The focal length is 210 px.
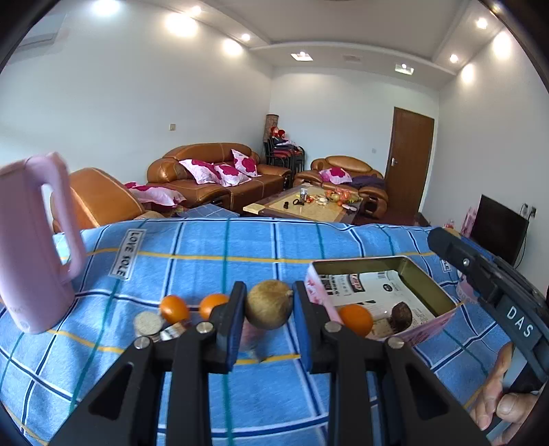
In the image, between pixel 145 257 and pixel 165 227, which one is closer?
pixel 145 257

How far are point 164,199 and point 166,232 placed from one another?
3.523 ft

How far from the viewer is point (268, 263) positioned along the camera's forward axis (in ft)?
1.03

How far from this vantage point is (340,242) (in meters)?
0.35

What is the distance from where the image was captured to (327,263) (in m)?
0.30

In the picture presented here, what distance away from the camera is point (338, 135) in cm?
368.1

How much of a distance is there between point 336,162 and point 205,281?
381.2 centimetres

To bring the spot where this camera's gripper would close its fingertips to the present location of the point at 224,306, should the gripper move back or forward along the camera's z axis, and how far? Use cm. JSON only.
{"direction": "back", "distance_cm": 3.5}

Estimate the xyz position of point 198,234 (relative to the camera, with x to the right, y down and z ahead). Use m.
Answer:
(-0.111, -0.001, 0.323)

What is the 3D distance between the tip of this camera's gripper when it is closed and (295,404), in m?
0.12

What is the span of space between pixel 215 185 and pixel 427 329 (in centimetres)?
205.3

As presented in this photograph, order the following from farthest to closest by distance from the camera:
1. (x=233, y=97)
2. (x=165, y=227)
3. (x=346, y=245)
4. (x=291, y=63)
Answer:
(x=291, y=63), (x=233, y=97), (x=346, y=245), (x=165, y=227)

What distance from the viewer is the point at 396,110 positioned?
3003mm

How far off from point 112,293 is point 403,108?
4.69 metres

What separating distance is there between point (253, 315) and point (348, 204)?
6.496 ft

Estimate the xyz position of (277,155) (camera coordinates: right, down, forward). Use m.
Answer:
(0.175, -1.464, 3.709)

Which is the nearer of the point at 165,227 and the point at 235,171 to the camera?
the point at 165,227

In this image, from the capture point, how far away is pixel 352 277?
318 mm

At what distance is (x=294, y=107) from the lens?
3817 mm

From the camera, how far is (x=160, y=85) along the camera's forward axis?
177.5 cm

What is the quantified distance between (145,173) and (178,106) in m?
0.97

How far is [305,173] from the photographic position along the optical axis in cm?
339.6

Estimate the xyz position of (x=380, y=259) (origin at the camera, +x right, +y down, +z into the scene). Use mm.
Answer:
(188, 42, 317)

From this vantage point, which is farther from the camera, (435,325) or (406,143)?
(406,143)

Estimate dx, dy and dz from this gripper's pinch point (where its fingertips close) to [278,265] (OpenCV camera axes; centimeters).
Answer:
(1.6, 1.2, 18.7)

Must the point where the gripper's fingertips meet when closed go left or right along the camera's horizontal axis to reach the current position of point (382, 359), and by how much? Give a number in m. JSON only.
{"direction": "right", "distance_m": 0.043}

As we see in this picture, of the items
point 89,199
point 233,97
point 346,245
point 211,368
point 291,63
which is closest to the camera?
point 211,368
